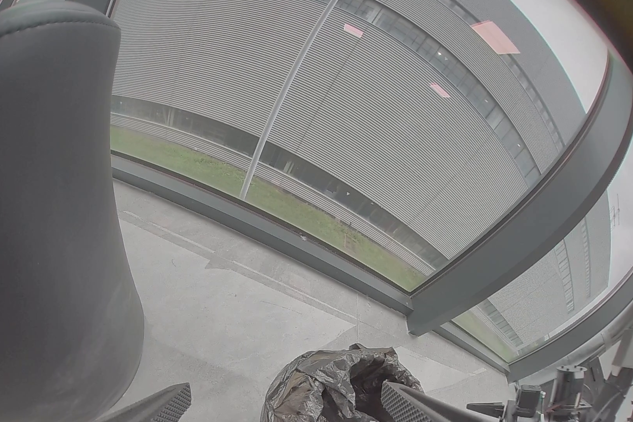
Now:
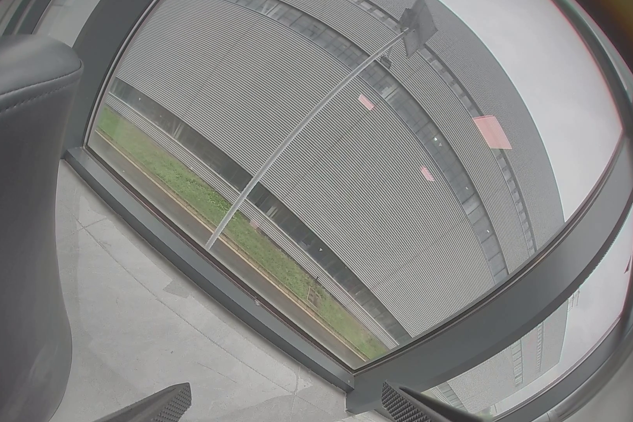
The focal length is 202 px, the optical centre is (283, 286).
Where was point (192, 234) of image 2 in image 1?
[225, 188]
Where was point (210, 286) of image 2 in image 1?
[255, 231]
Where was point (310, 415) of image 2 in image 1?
[376, 339]
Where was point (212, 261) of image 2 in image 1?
[250, 209]
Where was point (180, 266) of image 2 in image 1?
[222, 221]
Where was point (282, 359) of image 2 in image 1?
[339, 288]
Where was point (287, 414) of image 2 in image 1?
[354, 339]
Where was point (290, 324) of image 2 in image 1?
[340, 254]
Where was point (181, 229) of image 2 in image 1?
[213, 188]
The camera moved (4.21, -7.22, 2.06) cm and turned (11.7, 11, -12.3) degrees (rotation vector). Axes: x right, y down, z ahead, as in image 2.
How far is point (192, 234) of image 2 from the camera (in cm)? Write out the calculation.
Same point in image 1: (225, 188)
Lens distortion: too large to triangulate
Depth ≈ 59.1 cm
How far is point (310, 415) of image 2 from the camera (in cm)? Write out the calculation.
Same point in image 1: (376, 339)
Lens distortion: too large to triangulate
Depth ≈ 57.2 cm
